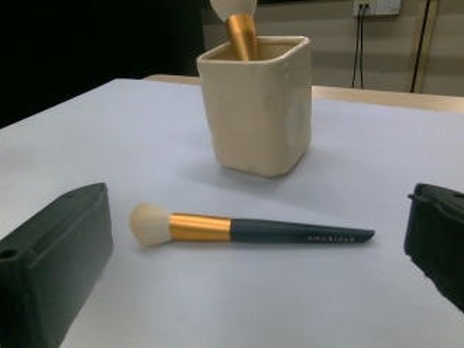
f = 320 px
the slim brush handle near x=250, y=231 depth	22.6 cm.
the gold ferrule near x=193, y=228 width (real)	1.7 cm.
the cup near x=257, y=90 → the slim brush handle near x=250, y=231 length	10.7 cm.
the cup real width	9.7 cm.
